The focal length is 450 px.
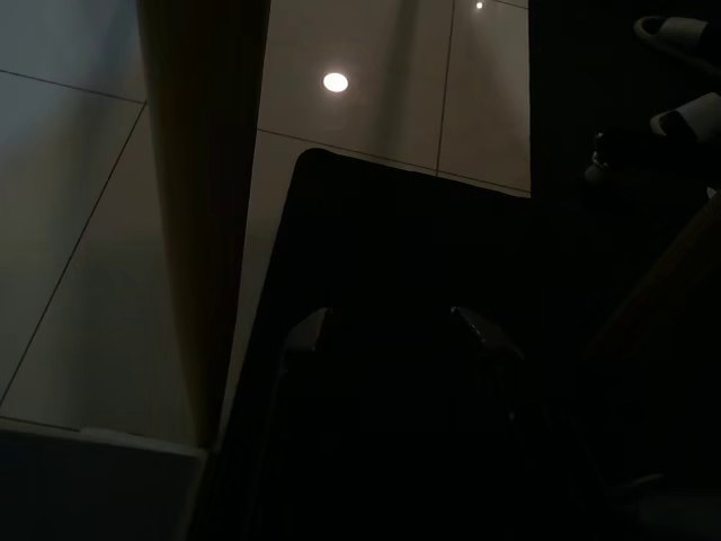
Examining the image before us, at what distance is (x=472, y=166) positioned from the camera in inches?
37.28

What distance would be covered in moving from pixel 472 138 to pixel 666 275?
21.21 inches

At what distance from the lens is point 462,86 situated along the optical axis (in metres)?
1.03

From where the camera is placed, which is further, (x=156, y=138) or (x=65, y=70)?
(x=65, y=70)

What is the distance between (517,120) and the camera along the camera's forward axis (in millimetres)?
1016

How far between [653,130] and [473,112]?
1.443 feet

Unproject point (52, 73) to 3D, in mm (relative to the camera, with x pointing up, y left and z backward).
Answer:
(386, 617, -877)

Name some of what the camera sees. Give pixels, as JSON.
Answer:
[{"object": "table leg", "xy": [202, 224]}]

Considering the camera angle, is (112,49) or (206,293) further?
(112,49)

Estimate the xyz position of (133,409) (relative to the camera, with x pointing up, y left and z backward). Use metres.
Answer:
(-0.209, 0.342, -0.660)

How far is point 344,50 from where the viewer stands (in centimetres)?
102.7

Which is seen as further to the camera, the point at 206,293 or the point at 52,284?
the point at 52,284

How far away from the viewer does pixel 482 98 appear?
3.373 ft

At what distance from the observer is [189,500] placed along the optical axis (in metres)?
0.54

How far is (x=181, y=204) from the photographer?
0.731 ft

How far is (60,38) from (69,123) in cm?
21.7

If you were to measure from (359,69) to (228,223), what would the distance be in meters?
0.88

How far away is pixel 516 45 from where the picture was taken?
111.7cm
